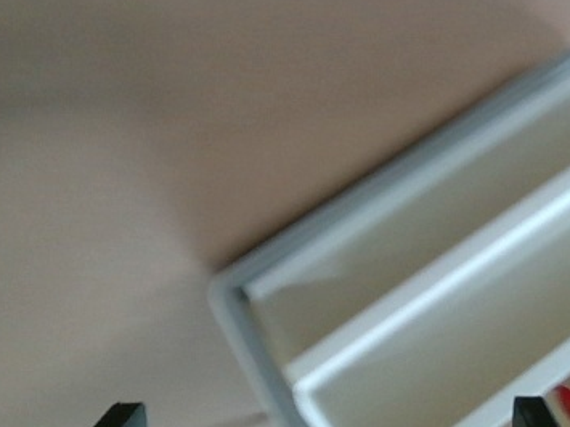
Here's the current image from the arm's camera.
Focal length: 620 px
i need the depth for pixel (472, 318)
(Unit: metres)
Its depth is about 0.372 m.
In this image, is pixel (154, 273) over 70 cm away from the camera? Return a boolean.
false
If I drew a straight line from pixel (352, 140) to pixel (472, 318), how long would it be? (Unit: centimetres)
Roughly 13.3 cm.
